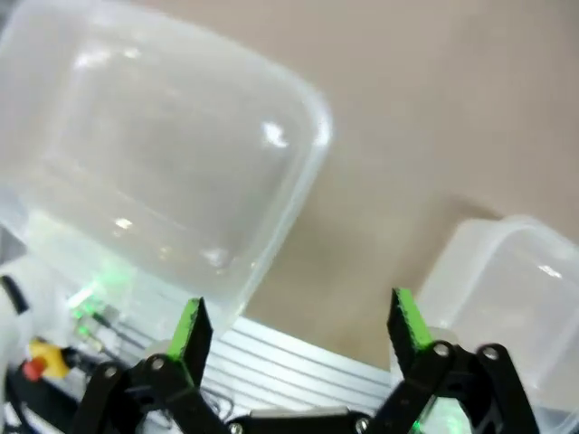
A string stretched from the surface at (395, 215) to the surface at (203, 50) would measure 25 cm.
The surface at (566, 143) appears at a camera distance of 27 cm.
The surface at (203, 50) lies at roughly 28 cm from the camera.
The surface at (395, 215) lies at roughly 30 cm from the camera.
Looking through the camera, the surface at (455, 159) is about 29 cm away.
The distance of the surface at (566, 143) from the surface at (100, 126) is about 52 cm.
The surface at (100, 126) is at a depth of 30 cm.
